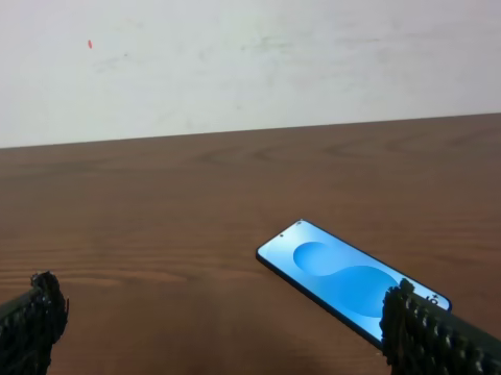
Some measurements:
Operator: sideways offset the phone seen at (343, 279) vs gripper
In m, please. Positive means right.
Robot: 0.108
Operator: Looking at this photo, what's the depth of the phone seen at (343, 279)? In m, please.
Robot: 0.299
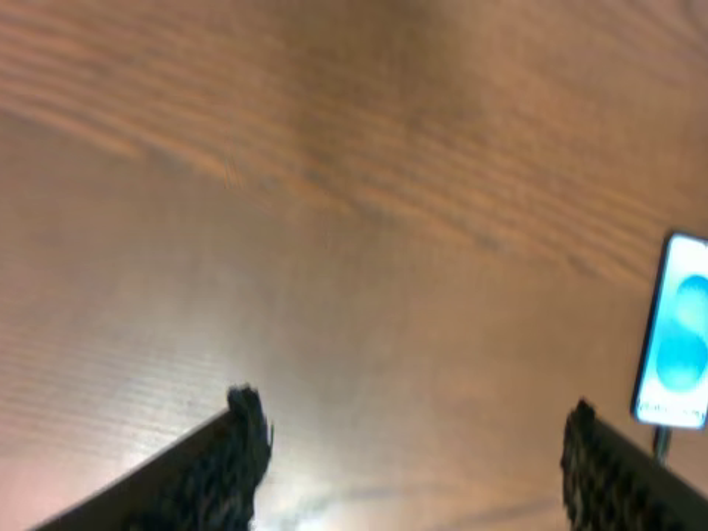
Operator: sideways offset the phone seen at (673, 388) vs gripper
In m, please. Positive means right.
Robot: 0.217
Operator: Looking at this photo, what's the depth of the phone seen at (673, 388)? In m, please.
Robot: 0.404
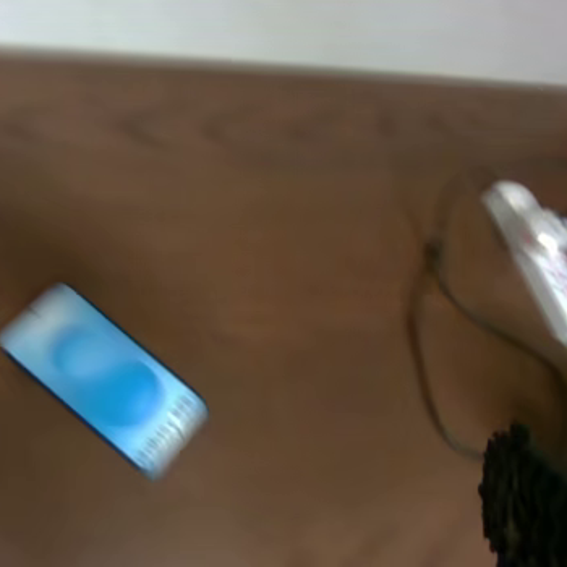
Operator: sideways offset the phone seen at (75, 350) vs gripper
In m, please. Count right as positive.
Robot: -0.128
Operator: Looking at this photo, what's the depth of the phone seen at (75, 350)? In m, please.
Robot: 0.421
